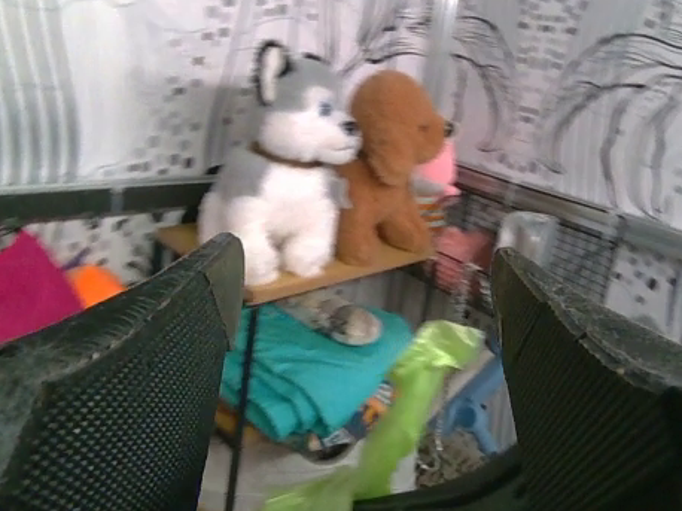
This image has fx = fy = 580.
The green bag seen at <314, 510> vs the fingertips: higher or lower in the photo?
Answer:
lower
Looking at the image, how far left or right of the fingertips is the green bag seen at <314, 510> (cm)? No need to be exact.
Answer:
2 left
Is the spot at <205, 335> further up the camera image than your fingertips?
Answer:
no
